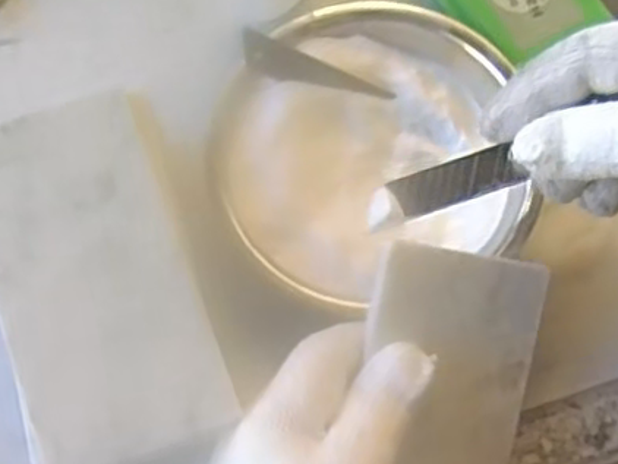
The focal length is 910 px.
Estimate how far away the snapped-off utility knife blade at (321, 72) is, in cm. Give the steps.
Endpoints: (243, 30), (393, 98)
Real size ~ 7.7 cm
Apparent size = sqrt((393 - 243)**2 + (98 - 30)**2) = 165 px
Distance = focal length * real size / apparent size = 910 * 7.7 / 165 = 42.5 cm
